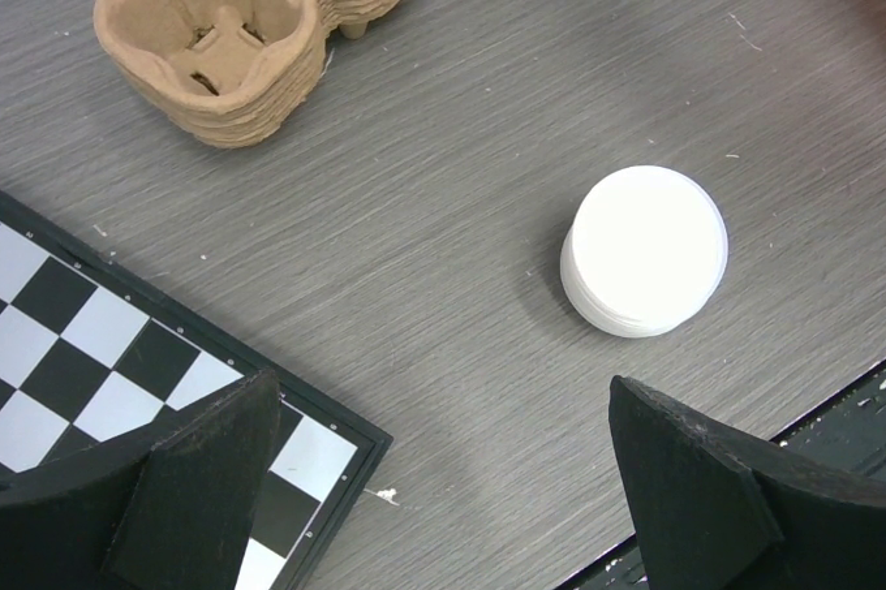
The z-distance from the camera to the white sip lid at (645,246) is 32.3 centimeters.
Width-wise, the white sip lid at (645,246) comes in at 8.9 centimeters.
